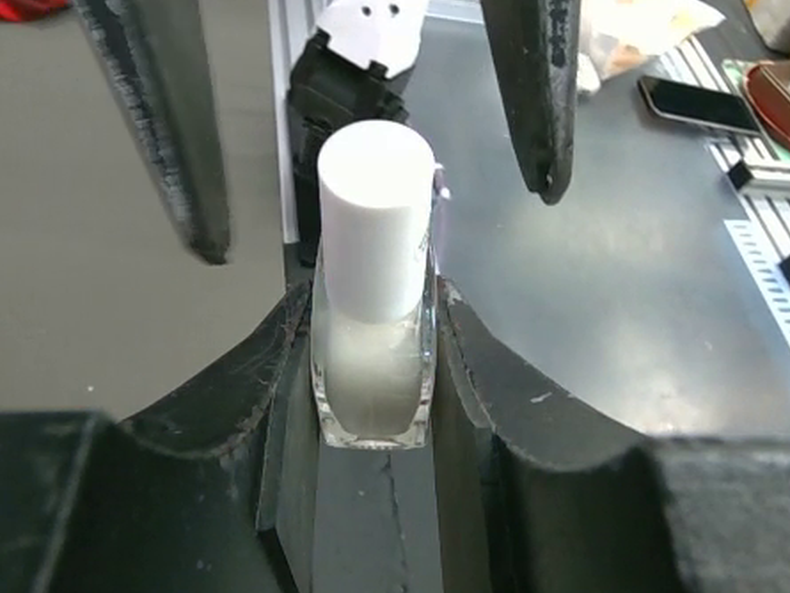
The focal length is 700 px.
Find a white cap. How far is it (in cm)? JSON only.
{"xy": [375, 162], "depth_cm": 9.0}
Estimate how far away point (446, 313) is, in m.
0.123
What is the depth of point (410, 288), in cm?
10.3
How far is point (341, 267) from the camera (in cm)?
9.8
